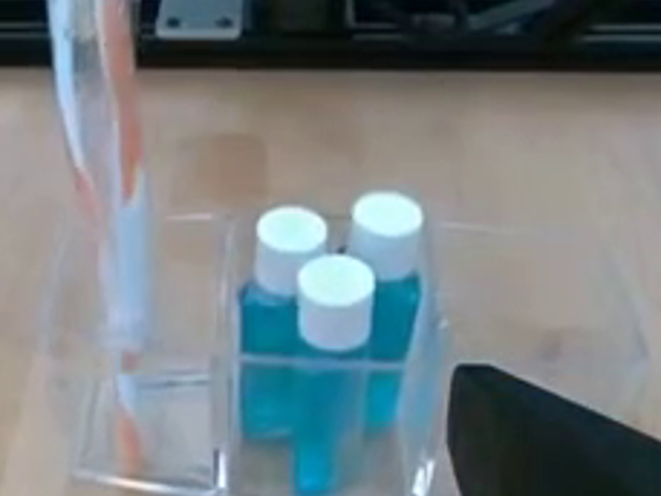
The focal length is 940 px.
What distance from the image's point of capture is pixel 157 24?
542 mm

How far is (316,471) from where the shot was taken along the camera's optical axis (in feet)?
1.06

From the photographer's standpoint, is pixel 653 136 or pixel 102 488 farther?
pixel 653 136

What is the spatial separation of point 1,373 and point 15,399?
1.5 centimetres

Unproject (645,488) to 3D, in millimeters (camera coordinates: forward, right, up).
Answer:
(81, 24, -19)

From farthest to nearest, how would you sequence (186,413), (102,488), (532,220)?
(532,220) → (186,413) → (102,488)

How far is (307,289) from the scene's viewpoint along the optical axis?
0.28m

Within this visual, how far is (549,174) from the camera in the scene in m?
0.49

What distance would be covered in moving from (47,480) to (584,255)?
0.25 meters

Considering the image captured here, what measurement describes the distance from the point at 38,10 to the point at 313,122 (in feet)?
0.64

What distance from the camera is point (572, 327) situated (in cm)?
40.8

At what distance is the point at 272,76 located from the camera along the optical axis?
54.4 centimetres

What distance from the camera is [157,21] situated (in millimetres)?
545

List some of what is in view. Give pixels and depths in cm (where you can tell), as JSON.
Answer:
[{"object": "black frame rail", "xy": [362, 24], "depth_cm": 55.5}, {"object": "wrapped orange-and-white toothbrush", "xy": [116, 139]}, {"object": "small clear plastic cup", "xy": [272, 376]}]

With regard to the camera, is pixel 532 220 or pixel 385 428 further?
pixel 532 220

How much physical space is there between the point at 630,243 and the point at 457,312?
94 mm

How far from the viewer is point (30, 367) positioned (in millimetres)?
365

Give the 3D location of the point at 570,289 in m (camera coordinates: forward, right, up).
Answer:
(0.425, 0.098, -0.017)
